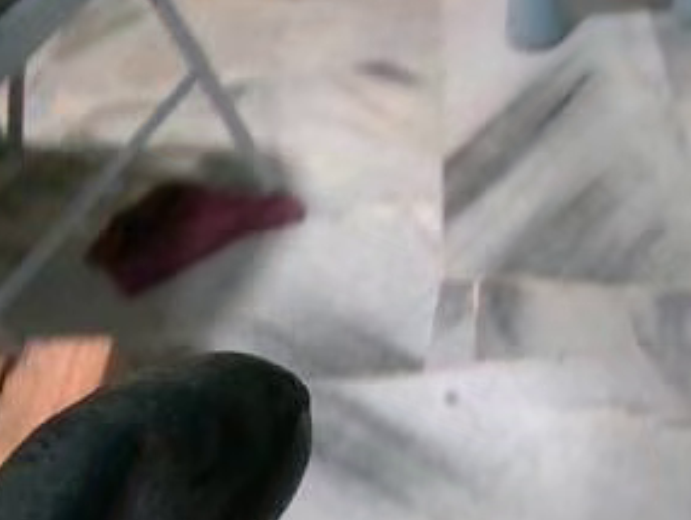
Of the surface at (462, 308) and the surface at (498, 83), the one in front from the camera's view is the surface at (462, 308).
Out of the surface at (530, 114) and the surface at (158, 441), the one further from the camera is the surface at (530, 114).
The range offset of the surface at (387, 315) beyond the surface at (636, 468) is 181 mm.
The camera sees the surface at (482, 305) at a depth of 1037 mm.
